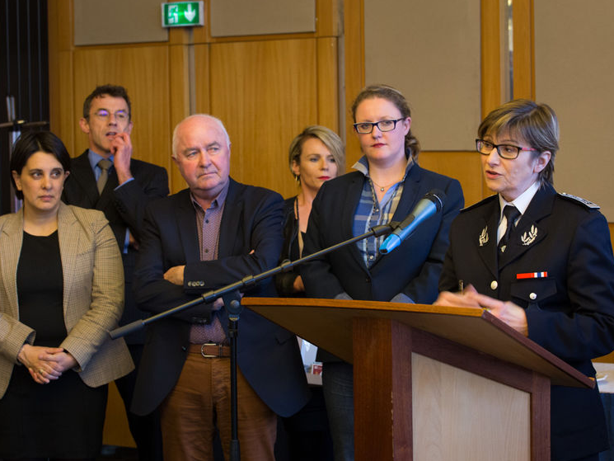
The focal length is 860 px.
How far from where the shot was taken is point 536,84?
510 cm

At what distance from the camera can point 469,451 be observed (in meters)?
1.82

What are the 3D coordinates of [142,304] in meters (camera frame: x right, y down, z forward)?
(-0.58, 0.26, 3.03)

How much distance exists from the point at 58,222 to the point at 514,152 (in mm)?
1854

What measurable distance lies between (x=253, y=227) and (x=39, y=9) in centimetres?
348

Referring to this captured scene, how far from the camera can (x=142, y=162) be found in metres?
4.22

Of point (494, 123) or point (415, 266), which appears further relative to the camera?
point (415, 266)

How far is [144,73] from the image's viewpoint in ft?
19.5

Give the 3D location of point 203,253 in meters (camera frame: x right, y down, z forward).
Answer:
(-0.38, 0.08, 3.12)

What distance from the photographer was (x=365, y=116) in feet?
10.2

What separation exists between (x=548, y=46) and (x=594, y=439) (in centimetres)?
339

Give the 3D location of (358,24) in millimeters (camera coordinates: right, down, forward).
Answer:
(335, -1327, 5511)

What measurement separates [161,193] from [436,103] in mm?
2050

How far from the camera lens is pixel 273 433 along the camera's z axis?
9.92 ft

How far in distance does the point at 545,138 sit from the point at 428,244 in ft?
2.73

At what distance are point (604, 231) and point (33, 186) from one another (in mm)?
2113

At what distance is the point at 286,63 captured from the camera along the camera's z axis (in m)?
5.67

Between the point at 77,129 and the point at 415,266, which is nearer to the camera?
the point at 415,266

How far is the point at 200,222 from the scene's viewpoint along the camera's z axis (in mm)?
3160

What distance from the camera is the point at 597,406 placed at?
218 cm

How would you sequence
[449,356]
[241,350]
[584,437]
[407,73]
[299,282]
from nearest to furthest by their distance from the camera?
[449,356] → [584,437] → [241,350] → [299,282] → [407,73]

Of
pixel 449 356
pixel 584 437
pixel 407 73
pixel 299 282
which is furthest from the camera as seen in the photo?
pixel 407 73

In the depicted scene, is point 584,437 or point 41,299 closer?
point 584,437
